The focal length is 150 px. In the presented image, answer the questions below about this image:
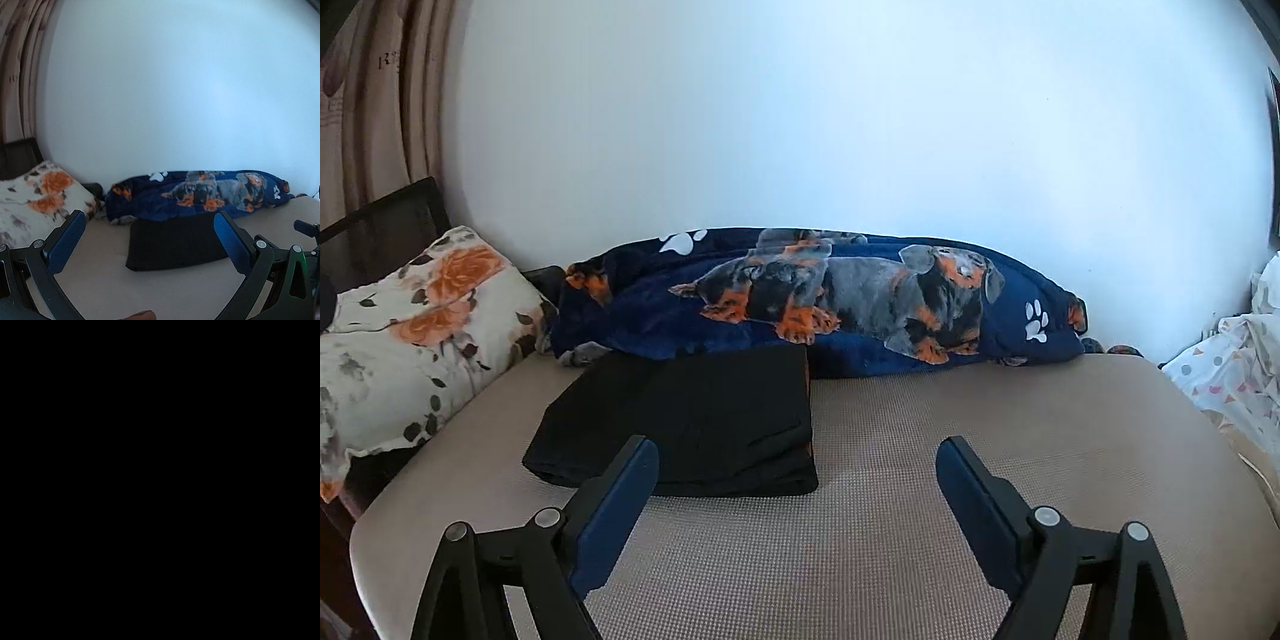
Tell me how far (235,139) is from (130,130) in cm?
46.2

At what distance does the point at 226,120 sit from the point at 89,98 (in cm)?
62.0

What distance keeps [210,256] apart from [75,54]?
3.286 feet

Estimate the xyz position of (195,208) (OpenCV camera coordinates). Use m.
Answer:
(0.135, 0.179, 0.531)

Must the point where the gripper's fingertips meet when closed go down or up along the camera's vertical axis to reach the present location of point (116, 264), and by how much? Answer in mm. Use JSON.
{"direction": "down", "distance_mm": 271}

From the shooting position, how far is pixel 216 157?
633 mm

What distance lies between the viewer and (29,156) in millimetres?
499

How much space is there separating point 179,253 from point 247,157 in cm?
50.2

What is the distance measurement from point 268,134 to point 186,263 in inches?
25.07

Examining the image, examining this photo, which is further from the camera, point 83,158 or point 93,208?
point 83,158

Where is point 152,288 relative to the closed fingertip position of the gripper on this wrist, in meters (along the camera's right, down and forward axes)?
(-0.005, 0.271, 0.137)

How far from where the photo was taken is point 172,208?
21.51 inches

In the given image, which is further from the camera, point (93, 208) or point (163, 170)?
point (163, 170)

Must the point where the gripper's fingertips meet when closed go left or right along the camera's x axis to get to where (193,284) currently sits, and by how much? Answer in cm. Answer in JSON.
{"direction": "right", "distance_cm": 9.4}

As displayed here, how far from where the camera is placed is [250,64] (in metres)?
0.506

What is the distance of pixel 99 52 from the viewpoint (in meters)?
0.539

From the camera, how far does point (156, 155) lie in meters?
0.661

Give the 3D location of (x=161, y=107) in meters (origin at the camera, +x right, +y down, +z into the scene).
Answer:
(0.008, -0.219, 0.607)

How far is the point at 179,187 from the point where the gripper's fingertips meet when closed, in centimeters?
46.9

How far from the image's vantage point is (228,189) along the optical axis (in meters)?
0.536

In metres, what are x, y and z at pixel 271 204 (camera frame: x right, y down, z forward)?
(0.447, 0.172, 0.463)

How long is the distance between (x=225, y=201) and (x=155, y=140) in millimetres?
381

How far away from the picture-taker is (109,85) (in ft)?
1.915

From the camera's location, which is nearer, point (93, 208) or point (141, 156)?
point (93, 208)

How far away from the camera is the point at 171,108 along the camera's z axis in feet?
1.989
